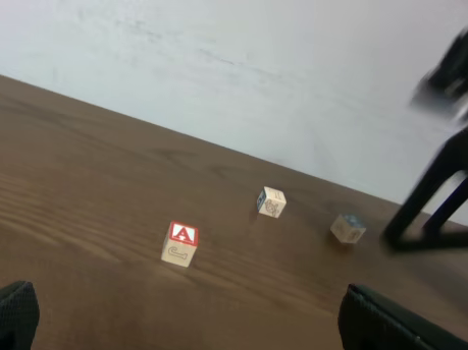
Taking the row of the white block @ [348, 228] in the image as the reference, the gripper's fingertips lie below it.
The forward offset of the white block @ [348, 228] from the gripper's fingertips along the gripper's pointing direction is 31.9cm.
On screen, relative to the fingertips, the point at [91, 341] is lower.
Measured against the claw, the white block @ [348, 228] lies right.
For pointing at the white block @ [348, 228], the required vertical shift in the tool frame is down.
